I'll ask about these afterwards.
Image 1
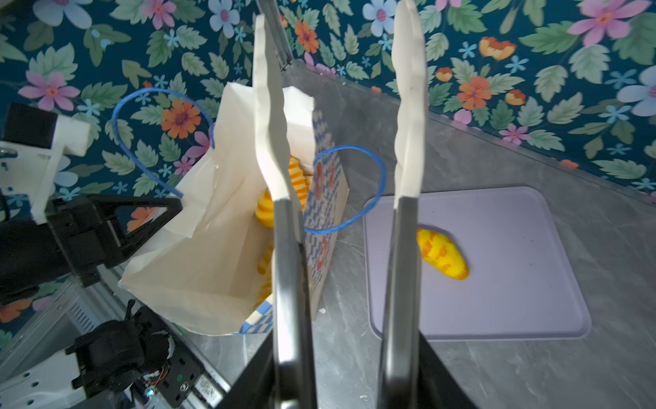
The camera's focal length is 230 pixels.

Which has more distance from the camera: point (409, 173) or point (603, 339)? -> Farther: point (603, 339)
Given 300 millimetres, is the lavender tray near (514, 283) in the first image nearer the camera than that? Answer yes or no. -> no
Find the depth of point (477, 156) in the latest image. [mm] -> About 549 millimetres from the camera.
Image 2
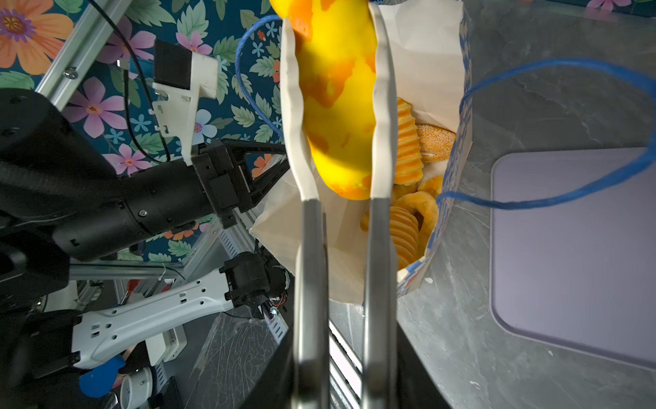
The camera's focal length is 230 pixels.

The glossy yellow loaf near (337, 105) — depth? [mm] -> Its depth is about 109 millimetres.
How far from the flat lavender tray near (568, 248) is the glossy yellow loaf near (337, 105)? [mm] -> Best guess: 423 millimetres.
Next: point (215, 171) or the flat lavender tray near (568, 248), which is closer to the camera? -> Point (215, 171) is nearer.
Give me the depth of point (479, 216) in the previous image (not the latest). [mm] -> I'd estimate 490 millimetres.
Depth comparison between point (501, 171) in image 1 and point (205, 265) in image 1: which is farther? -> Point (501, 171) in image 1 sits farther back.
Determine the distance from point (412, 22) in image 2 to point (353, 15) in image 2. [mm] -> Estimated: 188 millimetres.
